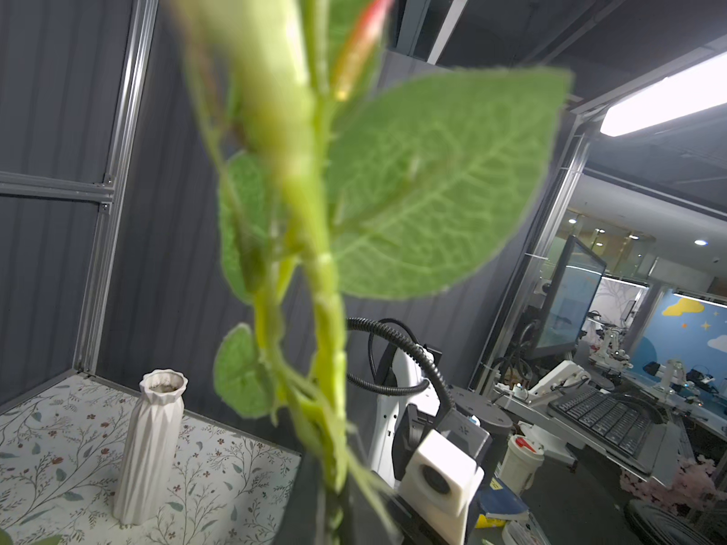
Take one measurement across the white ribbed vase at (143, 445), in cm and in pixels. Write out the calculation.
Physical size ~ 7.7 cm
Endpoints: (126, 442), (174, 452)
Apparent size = sqrt((174 - 126)**2 + (452 - 442)**2) = 49 px
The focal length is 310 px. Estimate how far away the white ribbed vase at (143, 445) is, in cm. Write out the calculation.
Depth = focal length * physical size / apparent size = 310 * 7.7 / 49 = 48.7 cm
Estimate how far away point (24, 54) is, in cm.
51.7
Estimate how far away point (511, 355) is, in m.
0.766
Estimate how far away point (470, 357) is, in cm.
80.3
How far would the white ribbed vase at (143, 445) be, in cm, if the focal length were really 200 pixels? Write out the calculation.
Depth = focal length * physical size / apparent size = 200 * 7.7 / 49 = 31.4 cm
